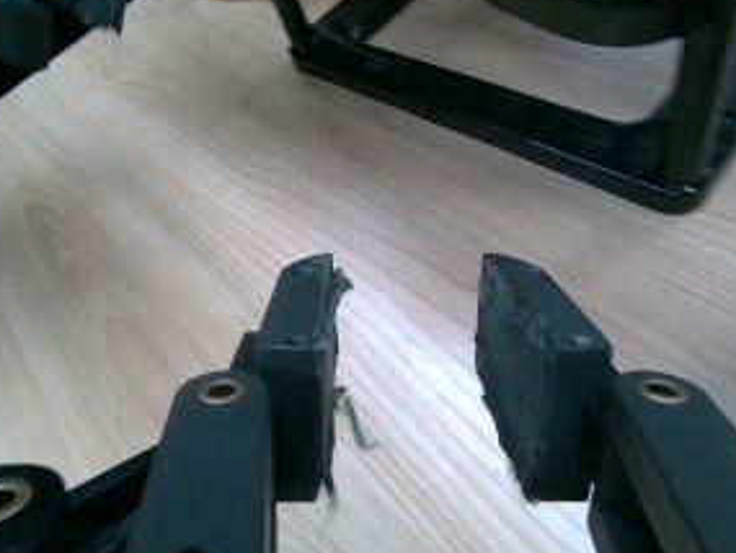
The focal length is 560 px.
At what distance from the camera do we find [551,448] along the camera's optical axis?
0.254 feet

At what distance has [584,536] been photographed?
181mm

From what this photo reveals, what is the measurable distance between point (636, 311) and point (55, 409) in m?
0.271

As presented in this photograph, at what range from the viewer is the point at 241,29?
0.428m

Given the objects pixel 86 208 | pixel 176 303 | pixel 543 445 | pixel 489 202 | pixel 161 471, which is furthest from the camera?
pixel 86 208

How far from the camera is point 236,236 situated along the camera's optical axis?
305 millimetres

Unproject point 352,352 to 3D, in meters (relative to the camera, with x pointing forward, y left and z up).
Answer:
(0.244, 0.007, -0.033)

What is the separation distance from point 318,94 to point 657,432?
32.6 cm

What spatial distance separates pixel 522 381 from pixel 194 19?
0.474 meters

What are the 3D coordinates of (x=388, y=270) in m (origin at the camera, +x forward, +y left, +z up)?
(0.263, -0.009, 0.003)

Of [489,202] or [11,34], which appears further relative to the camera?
[489,202]

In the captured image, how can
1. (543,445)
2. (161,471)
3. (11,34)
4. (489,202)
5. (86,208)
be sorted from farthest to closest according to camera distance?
(86,208)
(489,202)
(11,34)
(543,445)
(161,471)

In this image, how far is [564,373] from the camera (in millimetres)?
74

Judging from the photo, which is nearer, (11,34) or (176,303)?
(11,34)

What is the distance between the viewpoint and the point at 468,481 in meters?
0.201

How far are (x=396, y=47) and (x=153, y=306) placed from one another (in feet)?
0.711

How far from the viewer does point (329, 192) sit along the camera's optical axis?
303 millimetres

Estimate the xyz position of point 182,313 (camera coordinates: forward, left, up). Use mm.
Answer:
(285, 95, -19)

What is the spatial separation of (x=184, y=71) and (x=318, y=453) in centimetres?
40.9

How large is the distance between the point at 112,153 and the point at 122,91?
7.5 cm

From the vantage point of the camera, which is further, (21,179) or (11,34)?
(21,179)

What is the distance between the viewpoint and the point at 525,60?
31.4cm

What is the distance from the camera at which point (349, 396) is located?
233 millimetres
